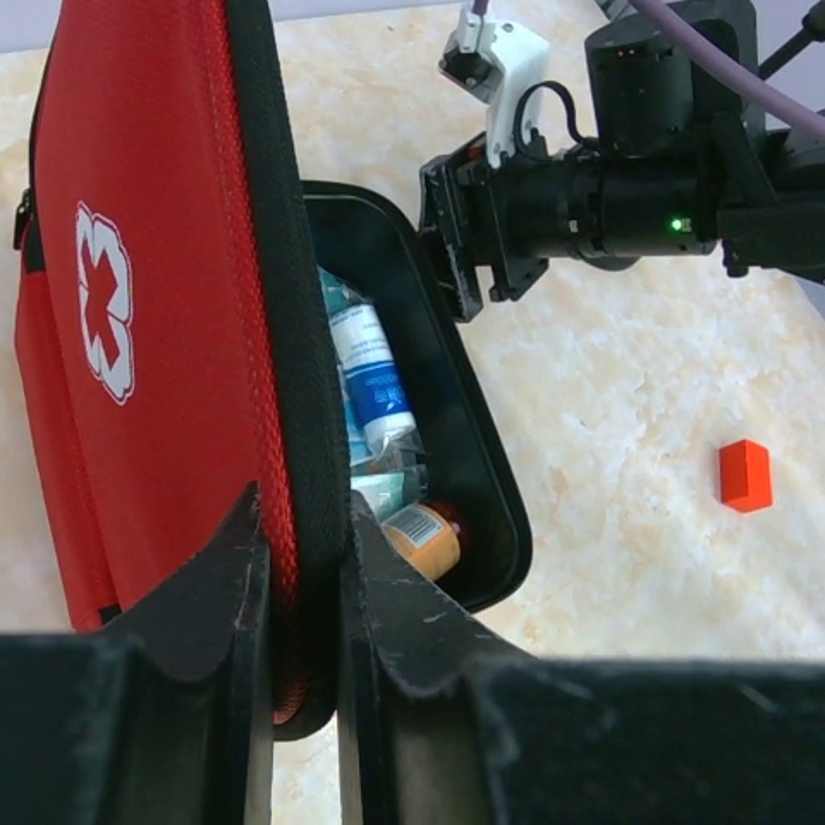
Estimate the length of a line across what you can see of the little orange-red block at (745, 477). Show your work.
True size ≈ 5.9 cm
Edges: (743, 439), (747, 512)
Size in pixels = √((747 − 743)² + (512 − 439)²) = 73 px
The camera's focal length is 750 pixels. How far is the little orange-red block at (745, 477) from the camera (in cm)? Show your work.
Distance from the camera = focal length × true size / size in pixels = 750 × 5.9 / 73 = 60.6 cm
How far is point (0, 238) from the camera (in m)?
0.44
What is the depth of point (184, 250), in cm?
13.9
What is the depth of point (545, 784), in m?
0.03
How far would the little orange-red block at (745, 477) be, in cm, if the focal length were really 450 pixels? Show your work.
Distance from the camera = focal length × true size / size in pixels = 450 × 5.9 / 73 = 36.4 cm
